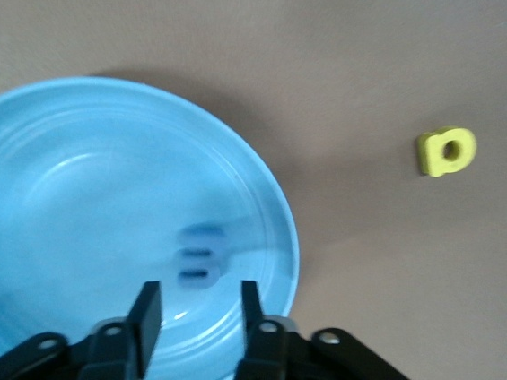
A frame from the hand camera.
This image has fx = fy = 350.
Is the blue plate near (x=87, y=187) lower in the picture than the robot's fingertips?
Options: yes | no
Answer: no
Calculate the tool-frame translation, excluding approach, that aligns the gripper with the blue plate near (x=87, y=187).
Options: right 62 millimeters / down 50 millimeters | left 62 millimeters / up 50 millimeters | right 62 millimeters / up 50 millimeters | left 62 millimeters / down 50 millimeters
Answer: left 62 millimeters / up 50 millimeters
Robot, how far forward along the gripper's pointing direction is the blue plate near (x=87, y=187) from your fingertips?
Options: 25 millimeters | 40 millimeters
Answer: 25 millimeters
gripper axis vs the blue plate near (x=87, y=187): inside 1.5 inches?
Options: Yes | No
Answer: No
